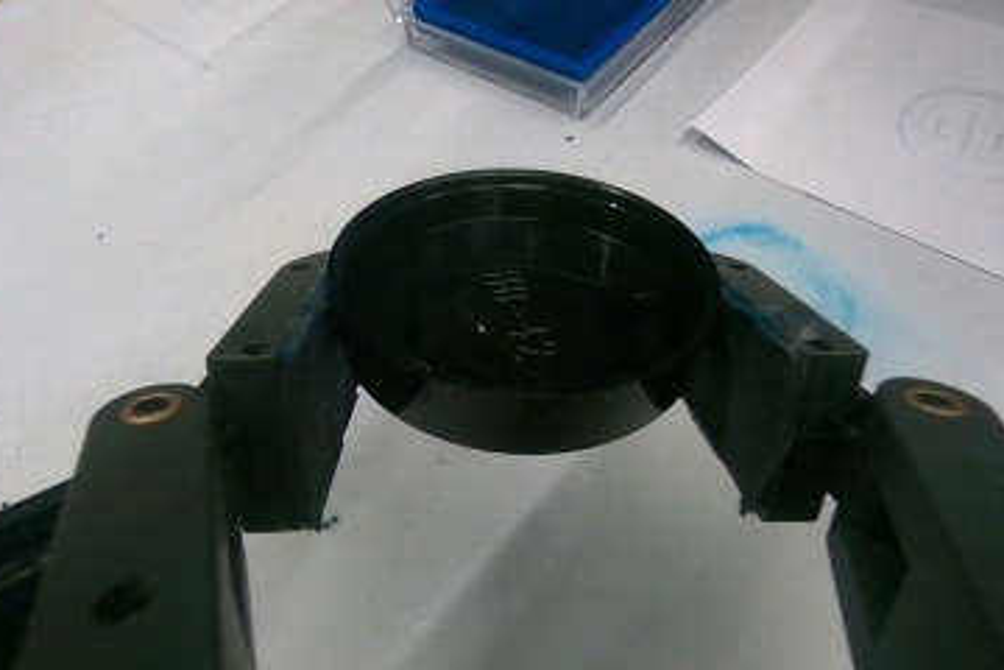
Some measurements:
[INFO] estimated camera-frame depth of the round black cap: 11.4 cm
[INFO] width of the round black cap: 5.8 cm
